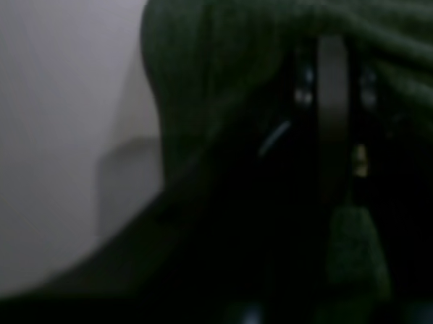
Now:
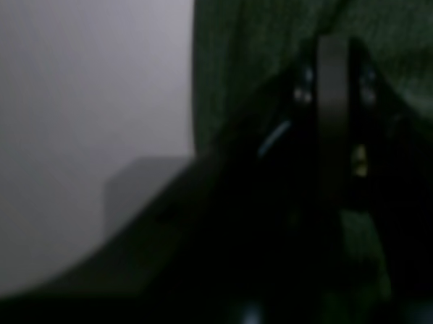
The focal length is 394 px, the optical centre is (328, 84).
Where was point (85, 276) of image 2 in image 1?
on the gripper
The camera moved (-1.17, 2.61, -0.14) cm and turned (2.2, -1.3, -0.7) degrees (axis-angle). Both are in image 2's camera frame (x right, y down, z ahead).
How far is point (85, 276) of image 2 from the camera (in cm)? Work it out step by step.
Match in image 1: it moves with the camera, so can't triangulate
Depth ≈ 4.8 cm
